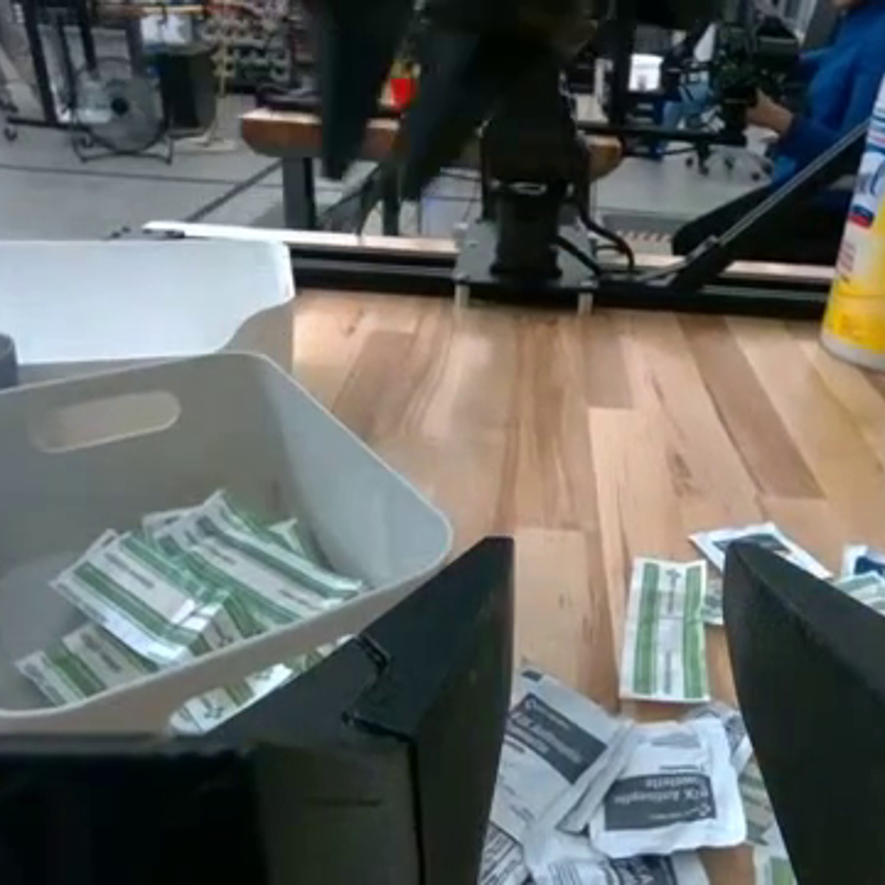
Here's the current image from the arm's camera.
Question: Horizontally speaking, would a leftward step take the gripper away from the green-and-white strip packet located at (664, 674)? Format: JSON
Answer: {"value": true}

Question: For the gripper to distance itself from the white packet located at (669, 810), does it need to move left or right? Format: JSON
Answer: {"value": "left"}

Question: Considering only the vertical axis of the image, is the white packet located at (669, 810) down or up from the green-and-white strip packet located at (664, 674)? Format: JSON
Answer: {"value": "down"}

Question: If the gripper were moved 18 cm forward, would its fingertips pass beyond the white packet located at (669, 810)? Format: JSON
Answer: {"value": true}

